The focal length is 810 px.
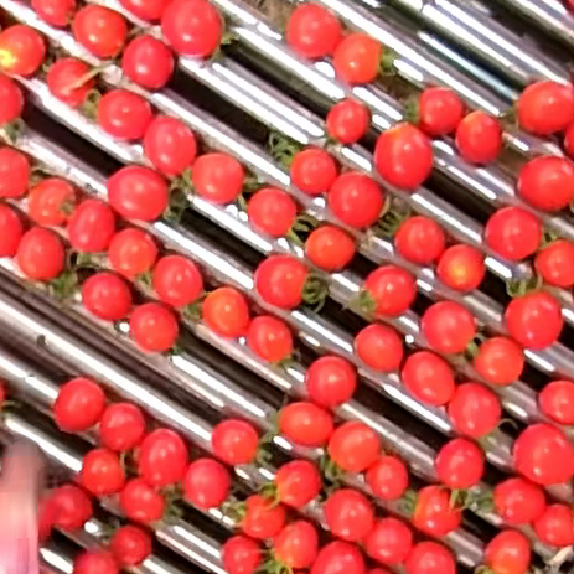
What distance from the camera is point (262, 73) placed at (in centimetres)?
45.5

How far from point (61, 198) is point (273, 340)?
0.471 ft

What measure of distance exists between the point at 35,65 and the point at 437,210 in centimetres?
23.8

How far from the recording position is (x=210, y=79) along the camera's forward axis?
45.6 centimetres

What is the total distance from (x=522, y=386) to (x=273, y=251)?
0.166m

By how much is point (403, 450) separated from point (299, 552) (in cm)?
8.7

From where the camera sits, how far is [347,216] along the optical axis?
44.4 centimetres

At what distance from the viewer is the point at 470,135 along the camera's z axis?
0.434 meters

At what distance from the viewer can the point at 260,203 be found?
45.3 cm

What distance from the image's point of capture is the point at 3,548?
39.4 centimetres

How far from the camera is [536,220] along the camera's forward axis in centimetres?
44.2

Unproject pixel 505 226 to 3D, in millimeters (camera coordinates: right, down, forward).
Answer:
(119, -33, 442)

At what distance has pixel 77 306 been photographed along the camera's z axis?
48.0 centimetres

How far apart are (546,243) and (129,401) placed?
0.259 metres

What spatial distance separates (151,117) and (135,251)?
0.248ft

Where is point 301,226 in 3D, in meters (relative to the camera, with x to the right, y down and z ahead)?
(0.008, -0.034, 0.451)

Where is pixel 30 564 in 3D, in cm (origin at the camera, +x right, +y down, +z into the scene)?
(-12.6, 13.7, 39.8)

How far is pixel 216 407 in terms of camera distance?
484 mm
